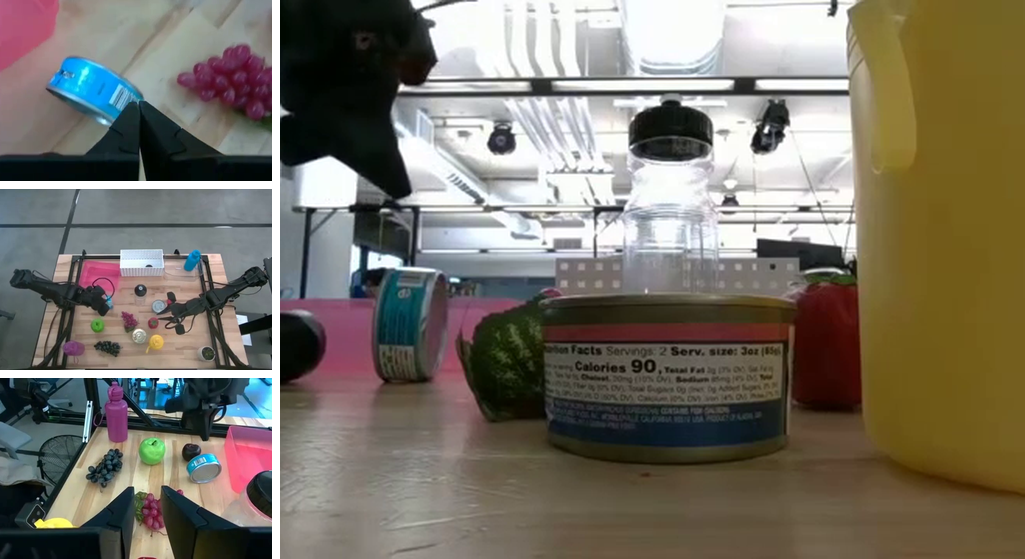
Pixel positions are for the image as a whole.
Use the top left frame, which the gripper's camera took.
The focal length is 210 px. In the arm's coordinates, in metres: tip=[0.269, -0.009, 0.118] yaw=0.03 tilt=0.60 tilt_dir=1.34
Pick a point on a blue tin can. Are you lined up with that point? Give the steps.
Blue tin can: at (93, 88)
Spot straight below the gripper: (108, 115)
Gap right in the image ~ -0.022 m
Gap up in the image ~ 0.017 m
Image right, in the arm's axes = (cos(yaw), sin(yaw)) = (cos(0.03), sin(0.03)) = (1.000, 0.030)
Image up, in the arm's axes = (-sin(yaw), cos(yaw)) = (-0.030, 1.000)
Move = gap right * image right + gap up * image up = -0.022 * (1.000, 0.030) + 0.017 * (-0.030, 1.000) = (-0.023, 0.016) m
Target = tip + move = (0.269, -0.009) + (-0.023, 0.016) = (0.246, 0.007) m
Length of the move = sqrt((-0.023)**2 + 0.016**2) = 0.028 m
Lined up (within 0.02 m)? 0.028 >= 0.02, so no
